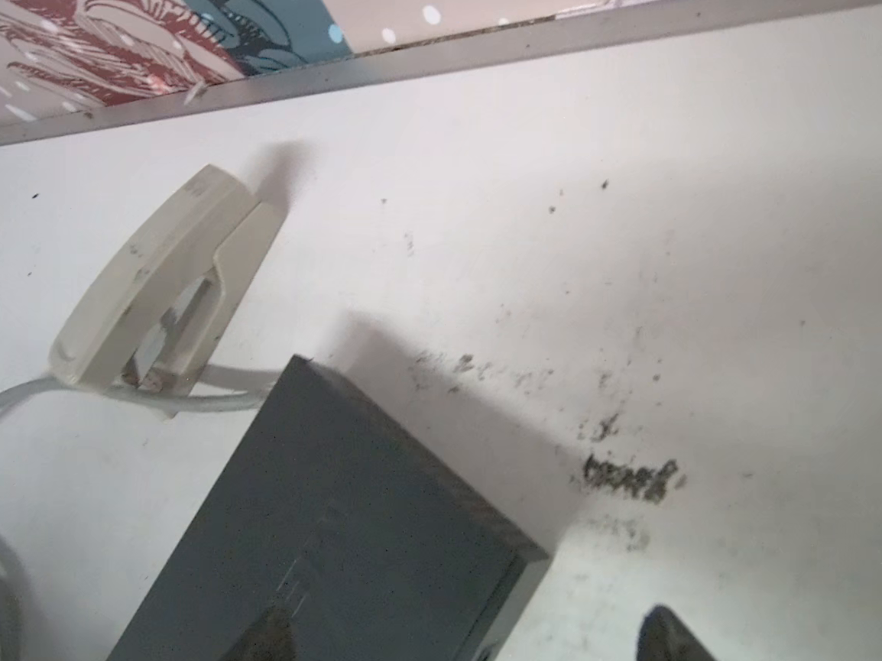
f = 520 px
<question>Next: overall length of the beige stapler. Roughly is fine.</question>
<answer>Roughly 93 mm</answer>
